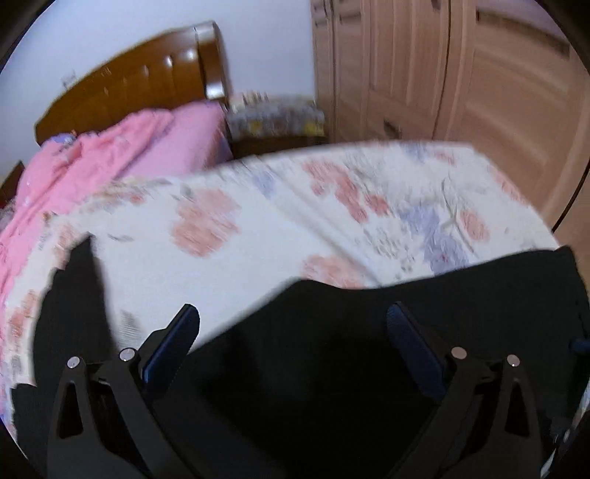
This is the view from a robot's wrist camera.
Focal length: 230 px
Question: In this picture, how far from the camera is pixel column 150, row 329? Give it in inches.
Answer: around 6.7 in

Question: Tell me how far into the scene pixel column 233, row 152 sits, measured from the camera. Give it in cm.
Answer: around 124.1 cm

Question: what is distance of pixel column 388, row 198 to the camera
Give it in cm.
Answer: around 25.7 cm

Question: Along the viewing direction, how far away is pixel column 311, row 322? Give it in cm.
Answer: around 14.7 cm

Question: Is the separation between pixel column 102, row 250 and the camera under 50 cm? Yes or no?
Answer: yes

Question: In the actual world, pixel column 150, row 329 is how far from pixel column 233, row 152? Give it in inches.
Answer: around 49.5 in

